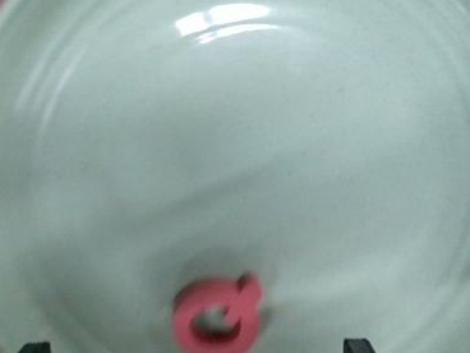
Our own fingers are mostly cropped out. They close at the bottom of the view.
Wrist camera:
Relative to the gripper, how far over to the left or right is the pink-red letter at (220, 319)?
Approximately 7 millimeters right.

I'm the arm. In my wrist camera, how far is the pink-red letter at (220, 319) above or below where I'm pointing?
Move 1 millimeter up.

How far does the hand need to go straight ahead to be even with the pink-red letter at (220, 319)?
Something like 21 millimeters.

